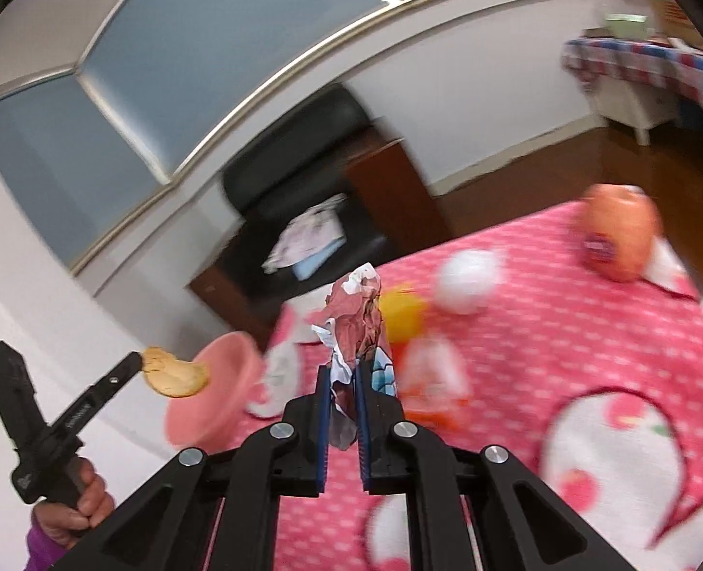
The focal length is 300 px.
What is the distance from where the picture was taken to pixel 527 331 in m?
0.22

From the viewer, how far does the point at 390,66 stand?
1.11 m

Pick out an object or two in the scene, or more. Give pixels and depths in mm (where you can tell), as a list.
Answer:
- crumpled wrapper [357,317]: 131 mm
- pink dotted cloth [557,365]: 180 mm
- apple [620,239]
- thin orange peel [174,372]: 236 mm

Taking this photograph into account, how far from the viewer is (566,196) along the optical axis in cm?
96.2

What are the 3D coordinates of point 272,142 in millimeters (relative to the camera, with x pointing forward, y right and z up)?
(1235, -360, 668)

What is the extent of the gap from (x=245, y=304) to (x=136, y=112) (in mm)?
1441

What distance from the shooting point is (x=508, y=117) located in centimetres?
120.1

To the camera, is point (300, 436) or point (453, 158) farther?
point (453, 158)

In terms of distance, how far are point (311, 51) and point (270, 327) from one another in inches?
48.78

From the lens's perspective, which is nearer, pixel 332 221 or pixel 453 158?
pixel 332 221

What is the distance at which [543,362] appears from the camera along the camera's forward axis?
0.621 feet

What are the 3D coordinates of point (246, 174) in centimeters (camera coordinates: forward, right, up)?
(130.0, -49.9, 53.7)

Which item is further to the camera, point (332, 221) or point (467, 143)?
point (467, 143)

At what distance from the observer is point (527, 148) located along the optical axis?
1.28m

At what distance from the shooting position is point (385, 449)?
7.2 cm

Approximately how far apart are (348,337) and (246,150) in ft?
4.81

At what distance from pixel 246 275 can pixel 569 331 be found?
3.452 ft

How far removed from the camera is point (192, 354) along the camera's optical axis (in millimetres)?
1284
